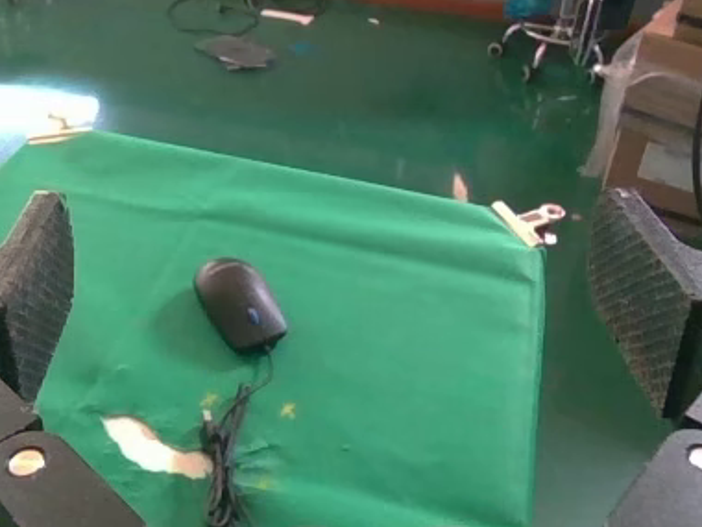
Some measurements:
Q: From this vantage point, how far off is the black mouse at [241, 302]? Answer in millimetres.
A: approximately 675 millimetres
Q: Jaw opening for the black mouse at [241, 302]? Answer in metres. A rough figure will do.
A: approximately 0.06 metres
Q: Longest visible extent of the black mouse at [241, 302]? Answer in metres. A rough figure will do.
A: approximately 0.09 metres
